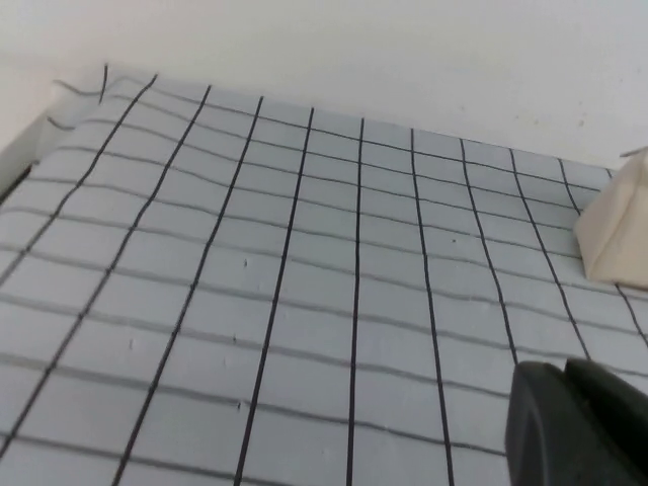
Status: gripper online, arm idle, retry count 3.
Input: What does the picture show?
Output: A white surface with a grid of dark lines, a beige object at the right edge, and a dark gripper part in the lower right corner.
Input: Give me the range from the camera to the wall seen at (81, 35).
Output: 57.9 cm
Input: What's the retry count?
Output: It's 3.
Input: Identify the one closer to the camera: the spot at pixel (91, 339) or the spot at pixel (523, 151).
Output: The spot at pixel (91, 339)
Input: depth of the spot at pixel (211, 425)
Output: 27.9 cm
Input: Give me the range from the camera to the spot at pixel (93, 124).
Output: 49.7 cm
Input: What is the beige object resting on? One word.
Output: Cloth
